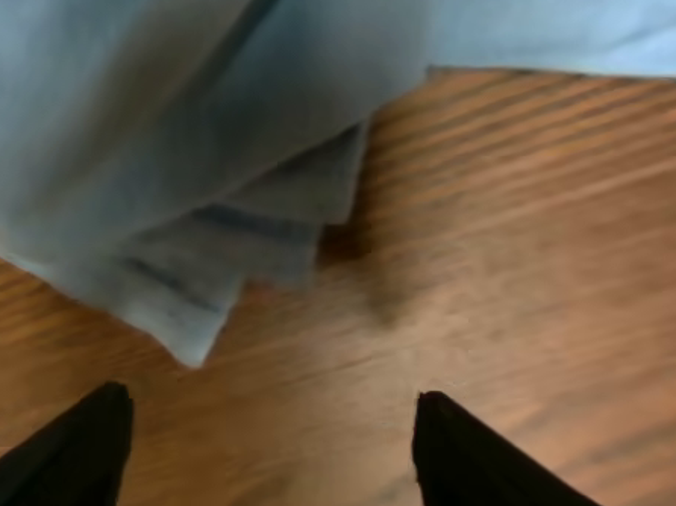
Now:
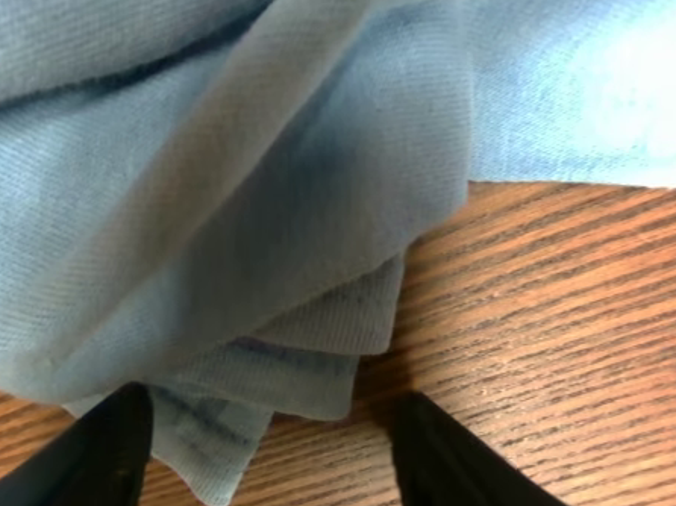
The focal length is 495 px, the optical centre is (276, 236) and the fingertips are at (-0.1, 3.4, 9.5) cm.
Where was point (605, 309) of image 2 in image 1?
[541, 191]
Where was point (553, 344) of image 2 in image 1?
[492, 223]
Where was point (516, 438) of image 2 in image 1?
[458, 307]
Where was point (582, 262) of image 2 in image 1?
[525, 147]
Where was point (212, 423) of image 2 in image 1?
[187, 294]
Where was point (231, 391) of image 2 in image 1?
[204, 259]
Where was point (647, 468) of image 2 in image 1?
[565, 331]
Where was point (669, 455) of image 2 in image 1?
[582, 320]
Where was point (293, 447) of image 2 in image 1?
[259, 317]
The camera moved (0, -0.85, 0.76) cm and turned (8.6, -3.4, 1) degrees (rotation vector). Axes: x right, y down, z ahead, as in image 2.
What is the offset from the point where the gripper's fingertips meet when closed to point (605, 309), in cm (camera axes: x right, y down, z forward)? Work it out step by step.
Match in image 1: (541, 191)
Lens distortion: small
With the camera's turn undone = (541, 191) rotated by (-8.6, 3.4, -1) degrees = (579, 260)
Parallax in y = 260 - 309 = -49 px
Pixels from centre = 260 - 236 = 24 px
Depth = (focal length × move down - pixels from centre × move ahead) / parallax = (495 × (-0.85) - 24 × 0.76) / (-49) = (-420.75 - 18.24) / (-49) = -438.99 / (-49) = 9.0 cm
Right of the camera = (x - centre x) × depth / focal length = (605 - 276) × 9.0 / 495 = 6.0 cm
Down from the camera = (y - centre y) × depth / focal length = (309 - 236) × 9.0 / 495 = 1.3 cm
From the fingertips = (right, down, depth) - fingertips = (6.0, 1.3, 9.0) - (-0.1, 3.4, 9.5) = (6.1, -2.1, -0.5) cm
If I closed now, would that point be between the fingertips? no
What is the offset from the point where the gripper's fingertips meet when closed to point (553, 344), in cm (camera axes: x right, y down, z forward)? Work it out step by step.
Match in image 1: (492, 223)
Lens distortion: small
With the camera's turn undone = (492, 223) rotated by (-8.6, 3.4, -1) degrees = (530, 294)
Parallax in y = 294 - 344 = -50 px
Pixels from centre = 294 - 236 = 58 px
Depth = (focal length × move down - pixels from centre × move ahead) / parallax = (495 × (-0.85) - 58 × 0.76) / (-50) = (-420.75 - 44.08) / (-50) = -464.83 / (-50) = 9.3 cm
Right of the camera = (x - centre x) × depth / focal length = (553 - 276) × 9.3 / 495 = 5.2 cm
Down from the camera = (y - centre y) × depth / focal length = (344 - 236) × 9.3 / 495 = 2.0 cm
From the fingertips = (right, down, depth) - fingertips = (5.2, 2.0, 9.3) - (-0.1, 3.4, 9.5) = (5.3, -1.4, -0.2) cm
If I closed now, would that point be between the fingertips? no
